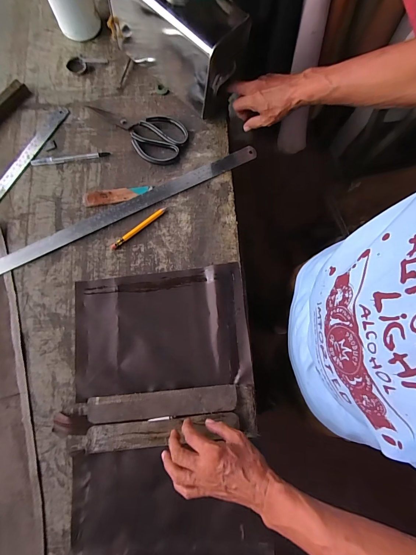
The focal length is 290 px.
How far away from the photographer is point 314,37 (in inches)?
47.39

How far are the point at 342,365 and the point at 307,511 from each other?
0.570 feet

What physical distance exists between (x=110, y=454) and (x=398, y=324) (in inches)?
17.70

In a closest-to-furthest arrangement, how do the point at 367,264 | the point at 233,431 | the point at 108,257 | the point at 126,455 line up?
the point at 367,264 → the point at 233,431 → the point at 126,455 → the point at 108,257

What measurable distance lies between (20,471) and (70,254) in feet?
1.169

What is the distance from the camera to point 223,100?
22.92 inches

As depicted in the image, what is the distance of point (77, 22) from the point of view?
0.615 m

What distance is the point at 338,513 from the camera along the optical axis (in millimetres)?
319

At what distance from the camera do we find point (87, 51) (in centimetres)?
64.1

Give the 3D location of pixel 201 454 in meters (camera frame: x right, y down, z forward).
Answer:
(-0.008, 0.231, 0.382)

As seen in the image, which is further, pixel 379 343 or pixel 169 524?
pixel 169 524

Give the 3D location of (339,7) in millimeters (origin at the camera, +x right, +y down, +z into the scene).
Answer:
(573, -1172, 1274)

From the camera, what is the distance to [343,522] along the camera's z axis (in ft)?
1.017

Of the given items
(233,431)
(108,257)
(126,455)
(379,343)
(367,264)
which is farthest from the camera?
(108,257)

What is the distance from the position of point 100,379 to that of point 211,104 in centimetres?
55.6

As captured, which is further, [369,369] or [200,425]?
[200,425]

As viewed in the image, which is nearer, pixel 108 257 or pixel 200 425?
pixel 200 425

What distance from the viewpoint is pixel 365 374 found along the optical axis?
0.272 metres

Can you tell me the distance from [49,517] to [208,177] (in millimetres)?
626

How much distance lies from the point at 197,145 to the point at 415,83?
0.363m

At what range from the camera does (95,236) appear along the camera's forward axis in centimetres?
54.5

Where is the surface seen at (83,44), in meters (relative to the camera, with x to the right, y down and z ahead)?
(-0.275, -0.513, 0.644)

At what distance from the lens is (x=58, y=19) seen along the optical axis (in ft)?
2.012
